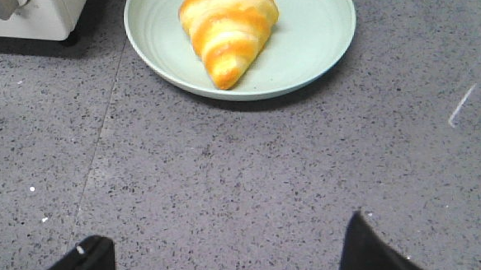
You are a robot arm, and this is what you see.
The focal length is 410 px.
Prompt: In its own camera frame, must the tool tip rise or drop to point straight at the bread?
[A] down [B] up
Response: [B]

Prompt: my fingertips and the plate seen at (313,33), less than 200 millimeters apart?
[A] Yes [B] No
Response: [B]

Prompt: I need to line up with the bread. How far sideways, in mm?
Response: 4 millimeters to the right.

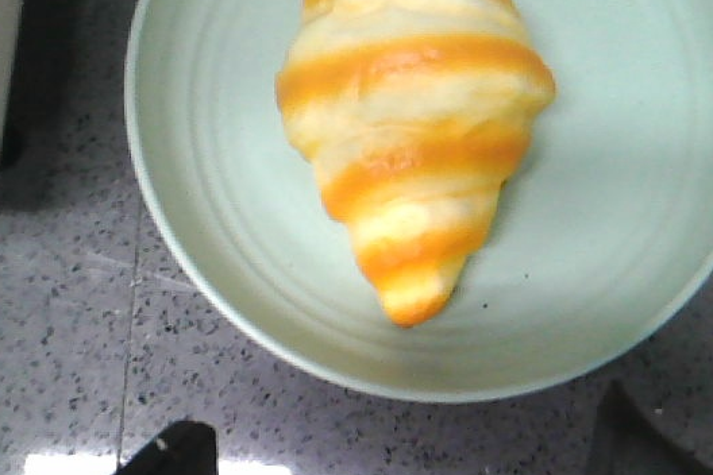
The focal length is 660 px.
Prompt: In its own camera frame, must the tool tip rise or drop to point straight at the bread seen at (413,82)?
[A] up [B] down
Response: [A]

Prompt: my fingertips and the plate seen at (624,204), less than 200 millimeters apart?
[A] Yes [B] No
Response: [A]

Prompt: I need to line up with the bread. How far sideways, in mm?
Response: 4 millimeters to the right.

